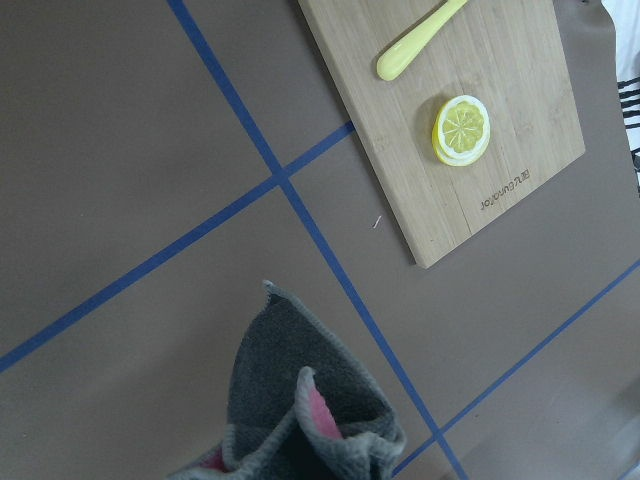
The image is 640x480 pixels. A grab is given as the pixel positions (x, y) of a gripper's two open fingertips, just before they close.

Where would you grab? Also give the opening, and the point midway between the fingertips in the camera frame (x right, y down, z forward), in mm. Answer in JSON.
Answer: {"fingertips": [[447, 175], [462, 83]], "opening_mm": 86, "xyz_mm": [128, -107, 444]}

